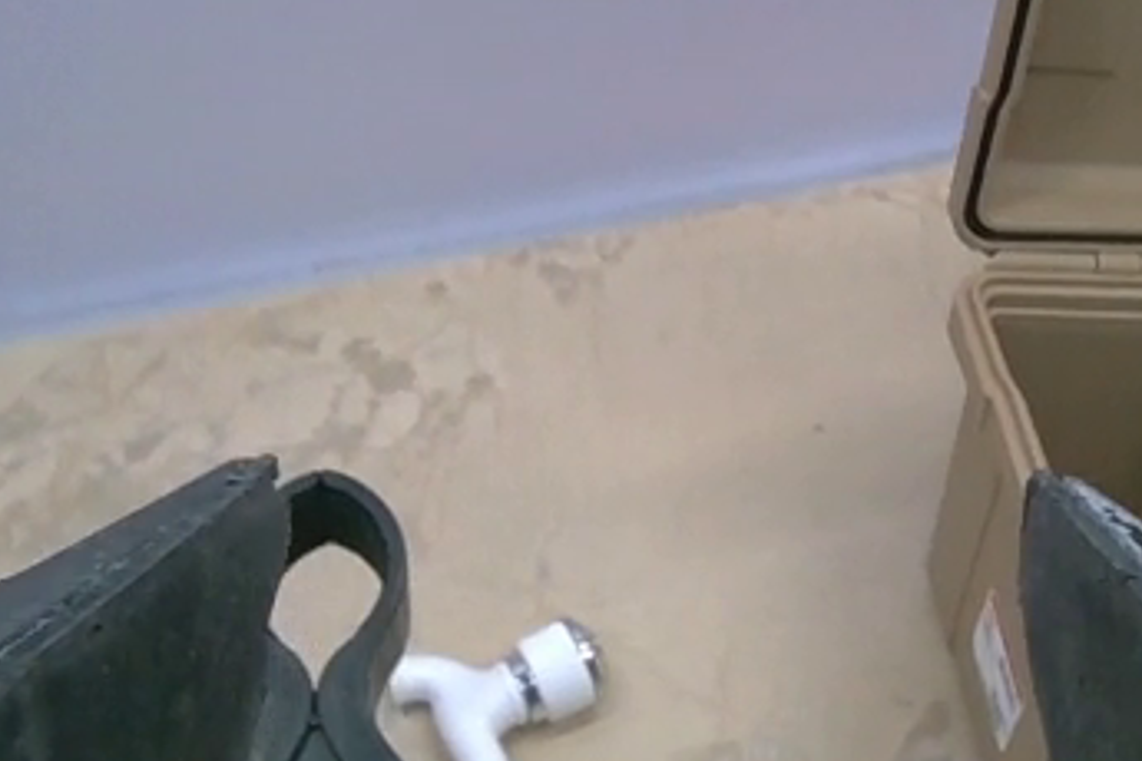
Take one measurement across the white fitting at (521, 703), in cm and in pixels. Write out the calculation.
Physical span ≈ 6.9 cm
Opposite edges: (449, 749), (597, 655)
Span in the image = √((597 − 449)² + (749 − 655)²) = 175 px
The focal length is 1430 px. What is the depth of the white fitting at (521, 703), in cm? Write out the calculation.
Distance from the camera = focal length × physical span / span in the image = 1430 × 6.9 / 175 = 56.4 cm
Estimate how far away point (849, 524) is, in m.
0.710
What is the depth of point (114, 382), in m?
0.723
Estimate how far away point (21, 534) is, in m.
0.644
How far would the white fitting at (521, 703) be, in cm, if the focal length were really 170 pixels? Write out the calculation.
Distance from the camera = focal length × physical span / span in the image = 170 × 6.9 / 175 = 6.7 cm
